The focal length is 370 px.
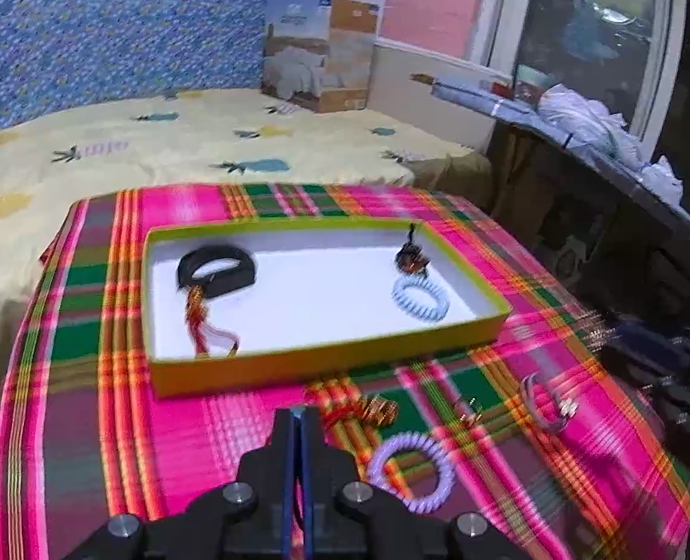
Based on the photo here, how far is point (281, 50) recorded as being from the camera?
136.6 cm

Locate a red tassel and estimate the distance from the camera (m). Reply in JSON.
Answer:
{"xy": [204, 325], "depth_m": 0.242}

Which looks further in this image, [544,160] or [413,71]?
[413,71]

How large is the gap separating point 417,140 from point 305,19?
0.673 m

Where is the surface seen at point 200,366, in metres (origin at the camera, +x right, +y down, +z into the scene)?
(-0.078, 0.046, 0.185)

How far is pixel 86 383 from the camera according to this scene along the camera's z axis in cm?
17.8

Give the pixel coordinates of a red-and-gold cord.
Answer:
(354, 409)

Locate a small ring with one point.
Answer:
[471,418]

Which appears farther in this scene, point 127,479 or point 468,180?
point 468,180

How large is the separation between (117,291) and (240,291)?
0.330ft

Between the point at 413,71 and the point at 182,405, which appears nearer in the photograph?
the point at 182,405

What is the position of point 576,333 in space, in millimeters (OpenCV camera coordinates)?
(272, 52, 364)

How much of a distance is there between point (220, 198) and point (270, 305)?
20.0cm

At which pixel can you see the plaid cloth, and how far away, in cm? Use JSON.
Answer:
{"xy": [192, 451], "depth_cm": 16.8}

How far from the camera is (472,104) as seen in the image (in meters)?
0.655

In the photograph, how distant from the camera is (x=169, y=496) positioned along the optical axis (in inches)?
5.64

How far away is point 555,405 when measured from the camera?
0.858 ft

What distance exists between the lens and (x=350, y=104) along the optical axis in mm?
1500

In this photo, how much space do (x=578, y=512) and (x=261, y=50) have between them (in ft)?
5.983

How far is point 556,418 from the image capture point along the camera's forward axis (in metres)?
0.249

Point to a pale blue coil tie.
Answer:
(423, 298)

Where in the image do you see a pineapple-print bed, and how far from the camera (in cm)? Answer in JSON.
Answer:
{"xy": [120, 163], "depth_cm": 64.1}

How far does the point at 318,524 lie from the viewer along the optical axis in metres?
0.065
